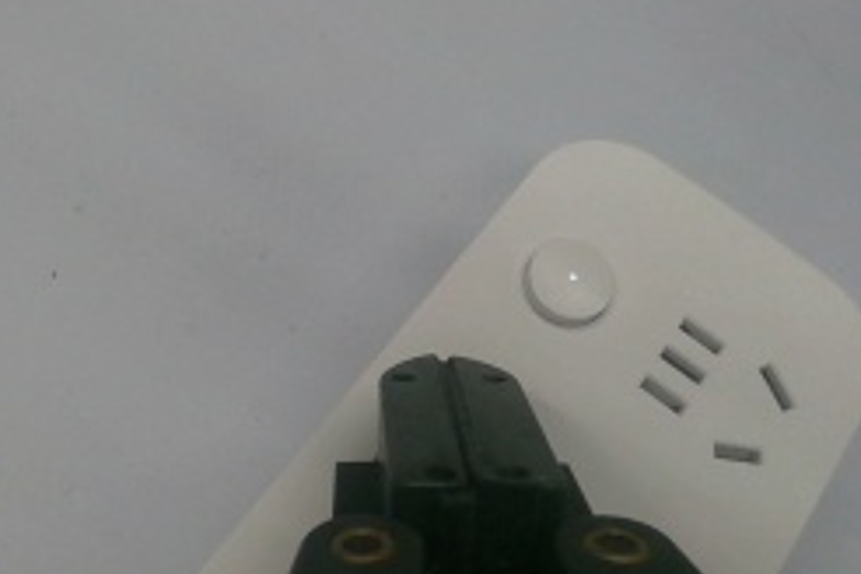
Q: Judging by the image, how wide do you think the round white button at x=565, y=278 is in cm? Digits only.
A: 1.4
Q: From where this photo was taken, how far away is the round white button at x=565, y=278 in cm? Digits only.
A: 12.3
